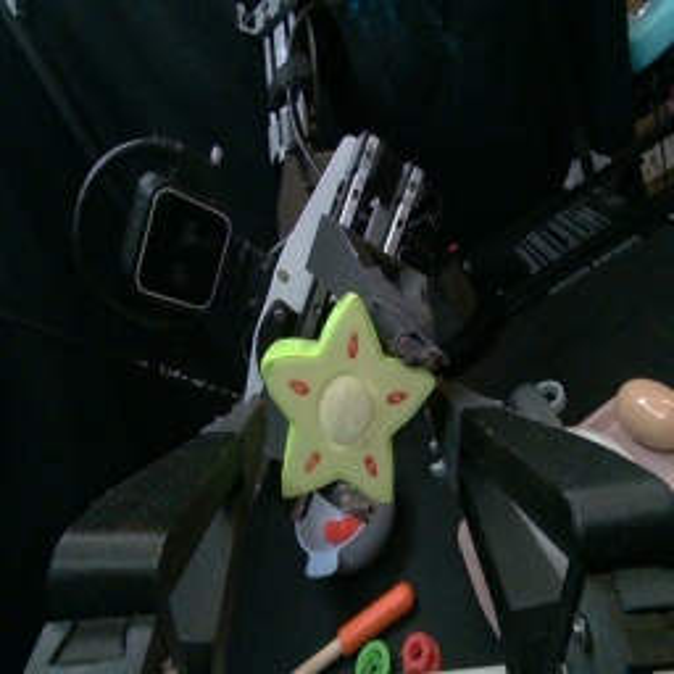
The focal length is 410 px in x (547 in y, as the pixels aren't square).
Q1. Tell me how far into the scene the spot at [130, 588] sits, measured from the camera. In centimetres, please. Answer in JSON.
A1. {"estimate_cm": 6.8}

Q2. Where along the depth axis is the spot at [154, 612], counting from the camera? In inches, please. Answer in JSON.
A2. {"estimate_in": 2.7}

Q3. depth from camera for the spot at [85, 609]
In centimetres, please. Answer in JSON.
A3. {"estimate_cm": 6.8}

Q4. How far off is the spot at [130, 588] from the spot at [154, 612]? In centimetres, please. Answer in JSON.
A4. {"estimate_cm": 0.5}

